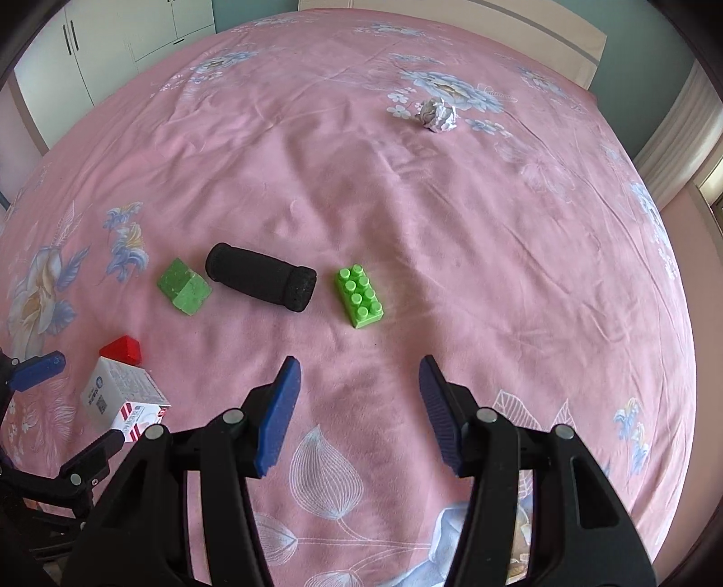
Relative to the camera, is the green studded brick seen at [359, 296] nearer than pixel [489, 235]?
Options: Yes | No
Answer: Yes
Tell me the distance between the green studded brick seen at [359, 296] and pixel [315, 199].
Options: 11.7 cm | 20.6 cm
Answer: 11.7 cm
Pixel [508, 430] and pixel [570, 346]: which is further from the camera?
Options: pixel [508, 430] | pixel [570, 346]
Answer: pixel [570, 346]
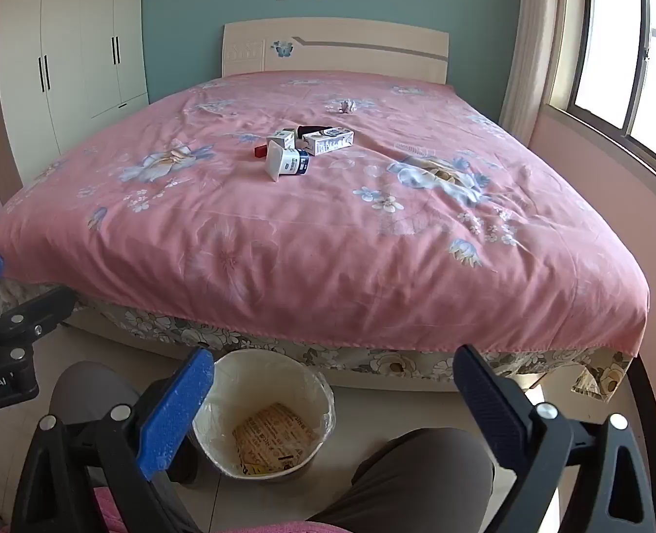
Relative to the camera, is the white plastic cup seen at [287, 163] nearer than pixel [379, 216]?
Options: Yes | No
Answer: No
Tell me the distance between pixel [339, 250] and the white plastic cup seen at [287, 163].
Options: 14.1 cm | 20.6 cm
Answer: 20.6 cm
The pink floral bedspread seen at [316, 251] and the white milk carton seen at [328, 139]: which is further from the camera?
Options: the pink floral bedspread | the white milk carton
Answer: the white milk carton
